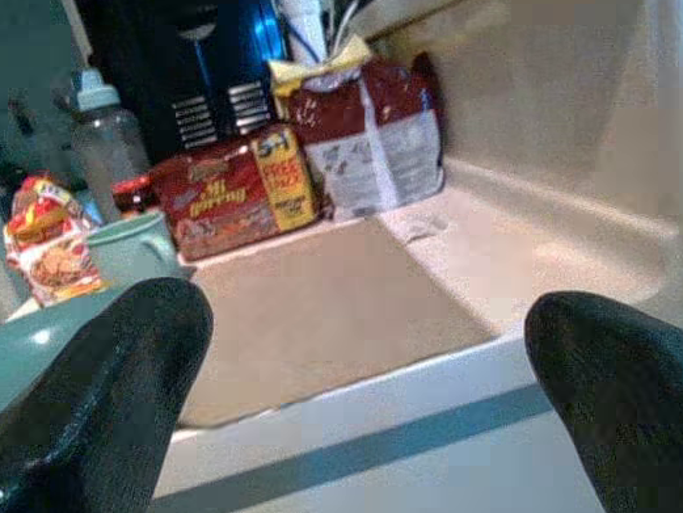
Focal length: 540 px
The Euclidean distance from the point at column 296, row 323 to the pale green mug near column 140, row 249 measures 20.0 cm.
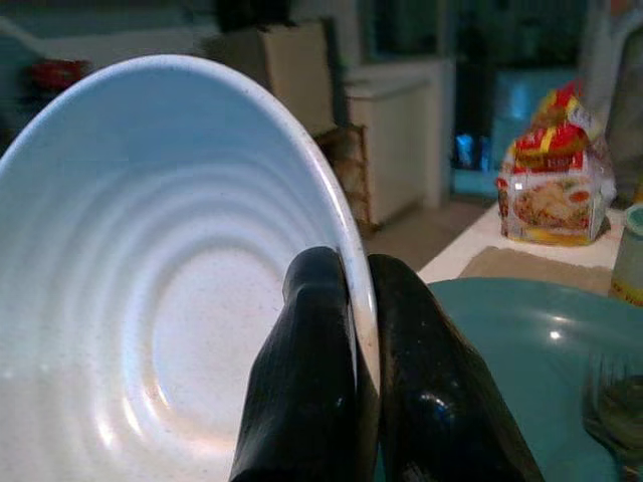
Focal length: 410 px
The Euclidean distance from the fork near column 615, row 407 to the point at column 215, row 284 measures 23.8 cm.
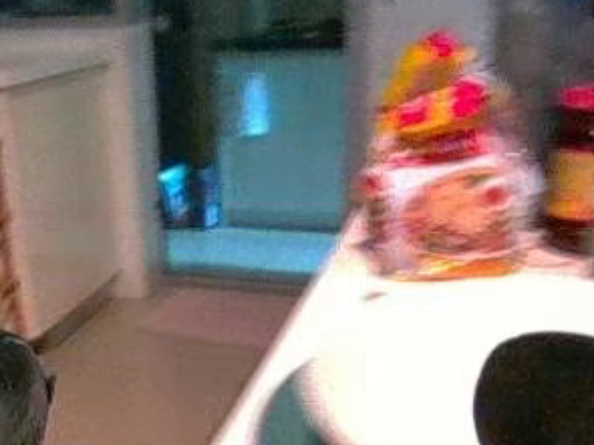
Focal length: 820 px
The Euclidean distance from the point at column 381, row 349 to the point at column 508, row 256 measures 24.9 cm.
